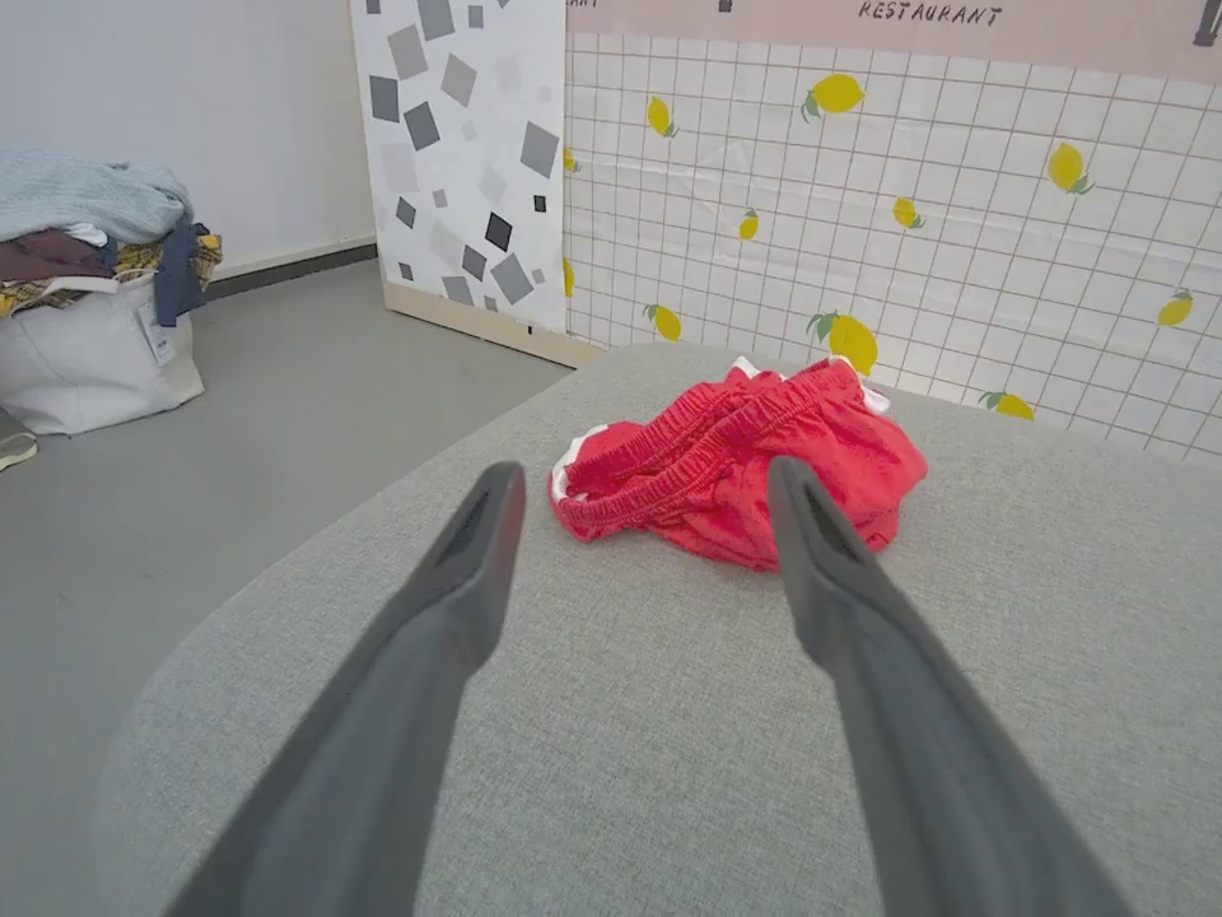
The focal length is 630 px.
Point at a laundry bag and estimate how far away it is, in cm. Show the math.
Position in the image: (79, 364)
Endpoints: (65, 307), (99, 425)
Size in pixels = sqrt((99 - 65)^2 + (425 - 307)^2) = 123 px
True size: about 21.4 cm
Distance = focal length * true size / size in pixels = 630 * 21.4 / 123 = 109.6 cm
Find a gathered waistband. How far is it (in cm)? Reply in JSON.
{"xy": [704, 427], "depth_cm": 31.6}
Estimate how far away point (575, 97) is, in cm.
106.8
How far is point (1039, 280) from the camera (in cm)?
83.9
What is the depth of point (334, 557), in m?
0.34
